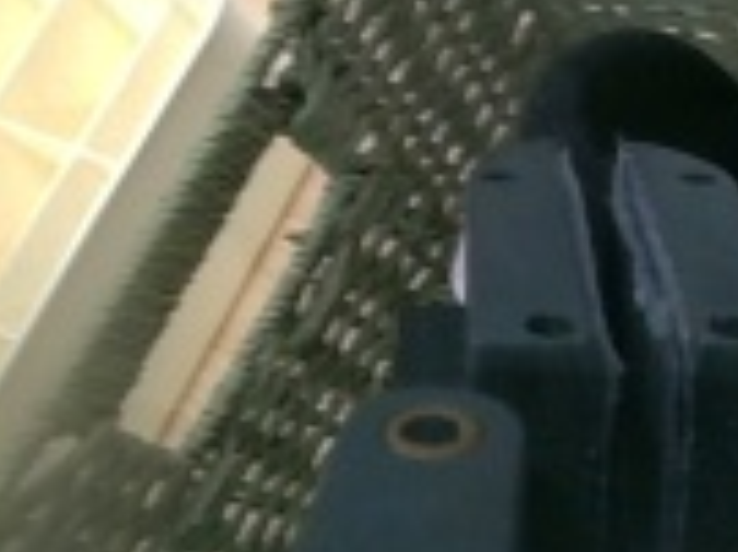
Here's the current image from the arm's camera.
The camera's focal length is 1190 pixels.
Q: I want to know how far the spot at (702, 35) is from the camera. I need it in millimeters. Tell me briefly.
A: The spot at (702, 35) sits about 323 mm away.
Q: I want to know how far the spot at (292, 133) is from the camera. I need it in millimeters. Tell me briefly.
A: The spot at (292, 133) sits about 292 mm away.
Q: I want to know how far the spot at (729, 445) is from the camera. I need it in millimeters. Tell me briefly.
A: The spot at (729, 445) sits about 79 mm away.
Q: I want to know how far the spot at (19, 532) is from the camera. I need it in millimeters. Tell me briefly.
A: The spot at (19, 532) sits about 271 mm away.
